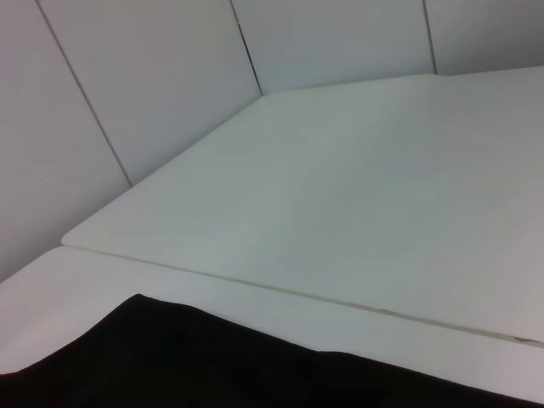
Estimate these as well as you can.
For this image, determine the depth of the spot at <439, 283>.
The spot at <439, 283> sits about 17.8 in away.

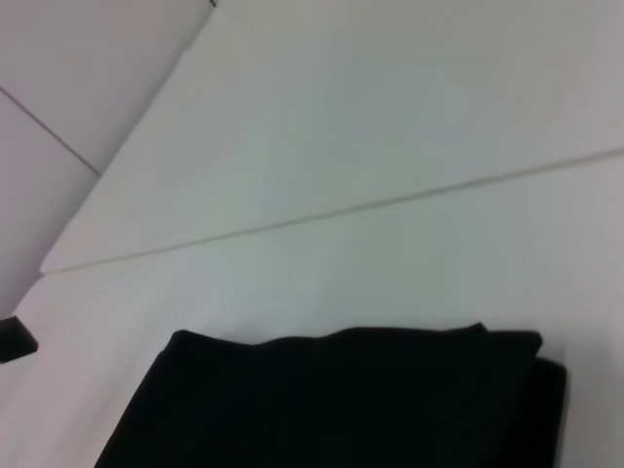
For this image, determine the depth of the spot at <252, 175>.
The spot at <252, 175> sits about 21.8 in away.

